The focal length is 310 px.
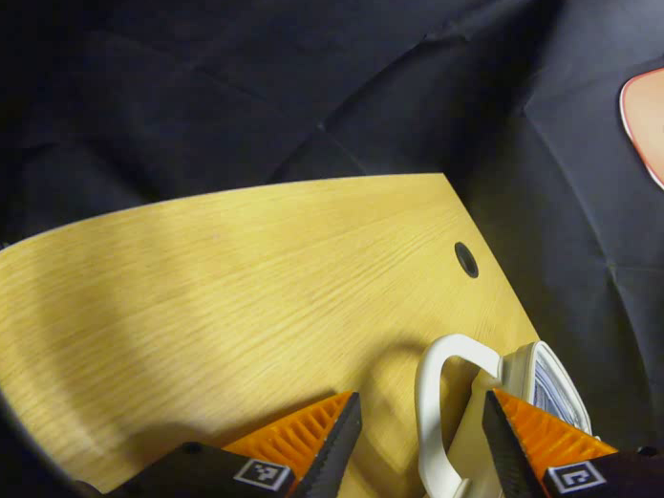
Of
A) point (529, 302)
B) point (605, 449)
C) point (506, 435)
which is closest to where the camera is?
point (605, 449)

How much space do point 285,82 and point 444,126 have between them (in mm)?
278

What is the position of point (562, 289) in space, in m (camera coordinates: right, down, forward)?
(0.372, 0.073, 0.393)

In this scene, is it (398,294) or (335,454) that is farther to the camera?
(398,294)

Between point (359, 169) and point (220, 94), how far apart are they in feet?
1.029

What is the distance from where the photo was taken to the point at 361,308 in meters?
0.182

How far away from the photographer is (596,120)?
29.7cm

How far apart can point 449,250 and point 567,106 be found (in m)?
0.330

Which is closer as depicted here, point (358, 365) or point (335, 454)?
point (335, 454)

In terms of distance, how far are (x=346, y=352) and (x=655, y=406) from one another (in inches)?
28.12

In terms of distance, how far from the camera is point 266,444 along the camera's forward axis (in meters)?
0.083

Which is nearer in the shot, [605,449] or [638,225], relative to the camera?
[605,449]

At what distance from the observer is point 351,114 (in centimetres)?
50.8

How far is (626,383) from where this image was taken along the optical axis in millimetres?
327

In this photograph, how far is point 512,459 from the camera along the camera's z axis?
0.064 metres

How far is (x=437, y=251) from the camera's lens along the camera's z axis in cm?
30.4

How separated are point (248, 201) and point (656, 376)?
71.6 centimetres

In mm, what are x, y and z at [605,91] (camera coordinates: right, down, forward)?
(384, -304, 271)

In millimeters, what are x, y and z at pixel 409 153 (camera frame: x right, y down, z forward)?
(127, -194, 508)

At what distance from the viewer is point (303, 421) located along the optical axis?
10.1cm

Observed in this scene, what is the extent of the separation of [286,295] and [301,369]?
0.133ft

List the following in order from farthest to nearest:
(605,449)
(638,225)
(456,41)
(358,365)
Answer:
(456,41) → (638,225) → (358,365) → (605,449)

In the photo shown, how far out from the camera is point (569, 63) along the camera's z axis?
0.284 m
